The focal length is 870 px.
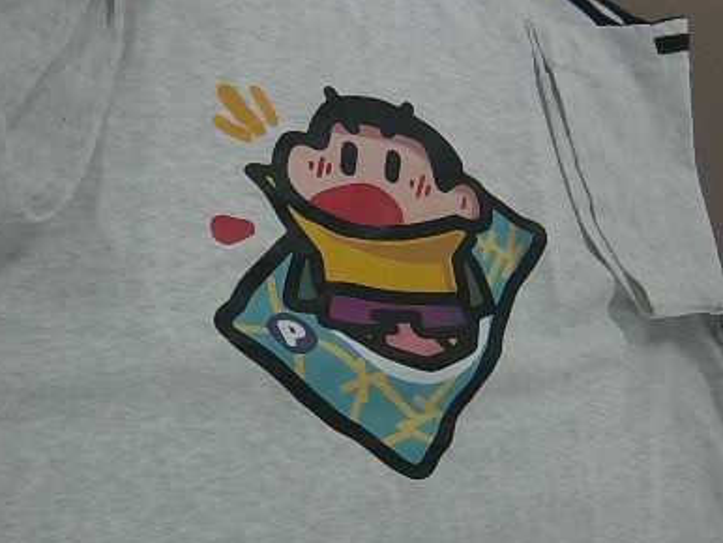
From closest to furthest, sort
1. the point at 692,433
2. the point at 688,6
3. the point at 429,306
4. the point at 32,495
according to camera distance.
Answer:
the point at 32,495, the point at 429,306, the point at 692,433, the point at 688,6

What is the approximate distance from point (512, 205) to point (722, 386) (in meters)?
0.18

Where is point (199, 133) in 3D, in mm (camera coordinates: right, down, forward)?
(-80, -68, 428)

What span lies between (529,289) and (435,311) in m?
0.07

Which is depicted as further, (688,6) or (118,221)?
(688,6)

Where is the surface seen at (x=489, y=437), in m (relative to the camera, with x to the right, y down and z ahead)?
(0.067, 0.088, 0.464)

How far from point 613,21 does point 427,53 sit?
0.562 feet

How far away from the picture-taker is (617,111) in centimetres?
60.1

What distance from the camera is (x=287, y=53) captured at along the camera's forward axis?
474 mm

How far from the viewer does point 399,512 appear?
1.379ft

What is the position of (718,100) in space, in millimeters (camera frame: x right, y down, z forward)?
(262, -126, 679)

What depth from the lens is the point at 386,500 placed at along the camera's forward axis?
419 millimetres

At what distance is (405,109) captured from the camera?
19.95 inches

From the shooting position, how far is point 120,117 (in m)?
0.41

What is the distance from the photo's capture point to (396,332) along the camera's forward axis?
1.486 ft

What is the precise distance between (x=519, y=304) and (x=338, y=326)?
123 millimetres

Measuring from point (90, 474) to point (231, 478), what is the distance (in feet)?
0.21

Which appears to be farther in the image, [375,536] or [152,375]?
[375,536]

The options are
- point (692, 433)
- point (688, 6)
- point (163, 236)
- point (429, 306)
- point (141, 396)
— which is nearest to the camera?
point (141, 396)

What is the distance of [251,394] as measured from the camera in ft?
1.31

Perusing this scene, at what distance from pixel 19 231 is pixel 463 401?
0.784 feet

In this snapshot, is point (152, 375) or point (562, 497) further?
point (562, 497)

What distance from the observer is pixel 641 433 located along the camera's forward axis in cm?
52.4
